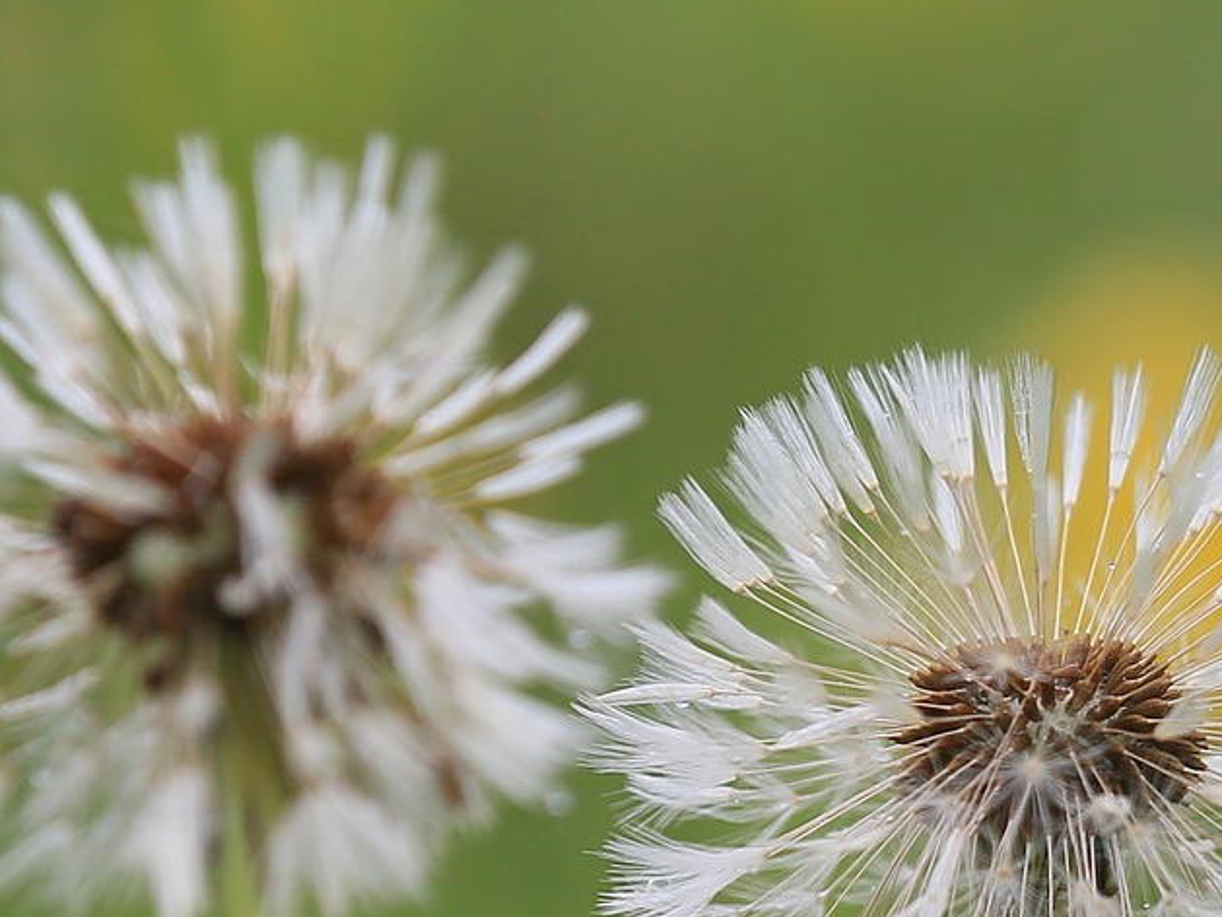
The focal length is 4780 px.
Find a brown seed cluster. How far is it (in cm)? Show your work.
Location: (203, 525)
Endpoints: (80, 581), (362, 461)
Size in pixels = √((362 − 80)² + (581 − 461)²) = 306 px
Actual size ≈ 1.3 cm
Distance = focal length × actual size / size in pixels = 4780 × 1.3 / 306 = 20.3 cm
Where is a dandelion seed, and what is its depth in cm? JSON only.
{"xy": [1055, 756], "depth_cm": 23.5}
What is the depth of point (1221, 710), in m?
0.243
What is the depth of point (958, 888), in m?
0.239
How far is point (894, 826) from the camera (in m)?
0.241
